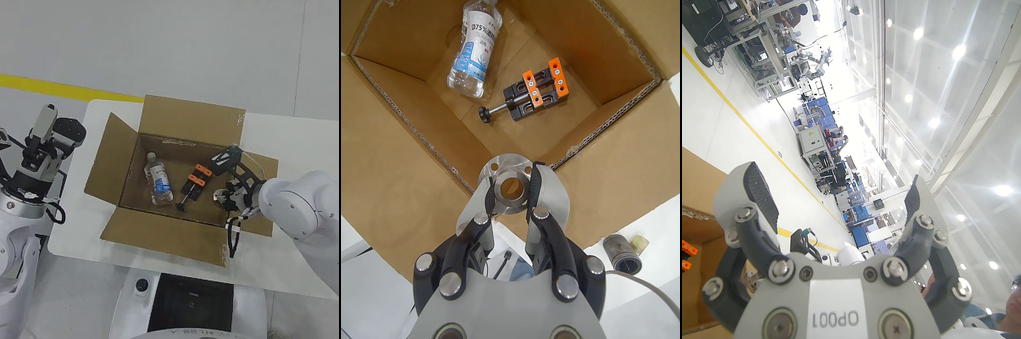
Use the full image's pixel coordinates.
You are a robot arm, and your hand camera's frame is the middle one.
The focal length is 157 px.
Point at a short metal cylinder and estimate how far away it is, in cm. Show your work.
Location: (622, 255)
Edge pixels: (610, 261), (633, 249)
Apparent size = sqrt((633 - 610)**2 + (261 - 249)**2) = 26 px
Real size ~ 5.0 cm
Depth = focal length * real size / apparent size = 157 * 5.0 / 26 = 30.2 cm
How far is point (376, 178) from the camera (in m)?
0.181
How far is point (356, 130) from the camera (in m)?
0.182
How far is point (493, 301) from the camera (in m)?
0.056
